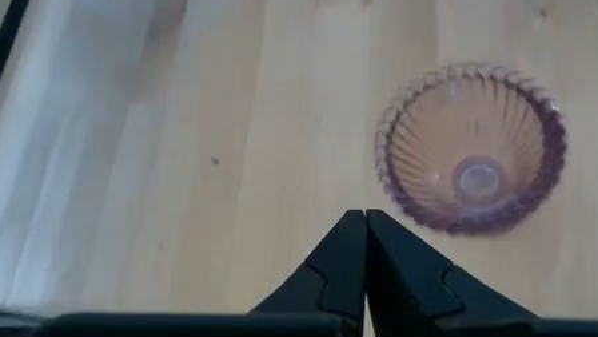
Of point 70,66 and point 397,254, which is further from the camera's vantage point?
point 70,66

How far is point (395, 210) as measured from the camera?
0.840 ft

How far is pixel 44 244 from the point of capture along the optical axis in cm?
39.6

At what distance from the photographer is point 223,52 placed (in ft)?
1.217

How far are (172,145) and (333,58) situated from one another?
15.0cm

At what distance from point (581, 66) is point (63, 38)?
1.692ft

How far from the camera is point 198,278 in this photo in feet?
1.006

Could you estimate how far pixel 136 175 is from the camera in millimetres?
370

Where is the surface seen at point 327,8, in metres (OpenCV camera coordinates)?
(0.023, -0.125, 0.333)

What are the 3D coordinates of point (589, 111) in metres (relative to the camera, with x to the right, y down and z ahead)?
(0.157, -0.031, 0.223)

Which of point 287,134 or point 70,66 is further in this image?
point 70,66

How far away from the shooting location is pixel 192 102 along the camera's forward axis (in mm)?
368

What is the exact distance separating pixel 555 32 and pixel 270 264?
0.740 ft

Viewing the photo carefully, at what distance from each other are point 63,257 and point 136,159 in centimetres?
10.3

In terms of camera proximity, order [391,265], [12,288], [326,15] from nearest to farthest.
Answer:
[391,265]
[326,15]
[12,288]

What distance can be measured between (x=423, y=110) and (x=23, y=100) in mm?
485

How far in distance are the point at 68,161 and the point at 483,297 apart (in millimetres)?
434

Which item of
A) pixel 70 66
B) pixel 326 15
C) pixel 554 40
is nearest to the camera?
pixel 554 40

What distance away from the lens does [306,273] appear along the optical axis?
71 mm

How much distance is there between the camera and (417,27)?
0.289 m

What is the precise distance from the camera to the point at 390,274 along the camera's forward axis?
0.252 feet

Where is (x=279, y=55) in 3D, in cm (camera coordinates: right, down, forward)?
(-1.5, -8.9, 33.9)

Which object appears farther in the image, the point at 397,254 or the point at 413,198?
the point at 413,198
